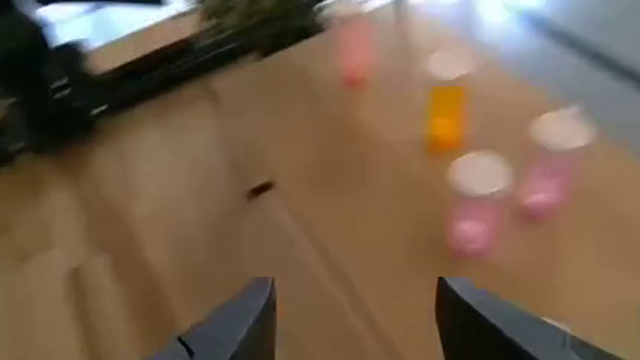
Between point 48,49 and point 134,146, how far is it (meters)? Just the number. 0.151
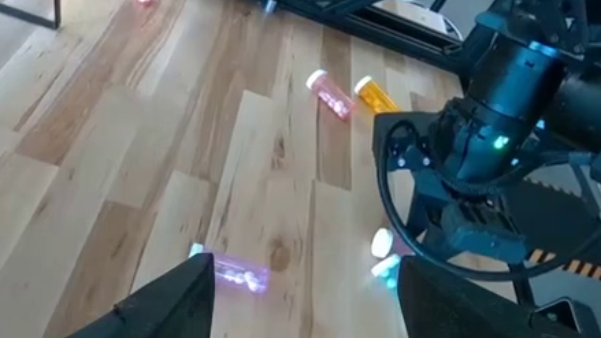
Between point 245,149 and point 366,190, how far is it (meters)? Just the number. 0.132
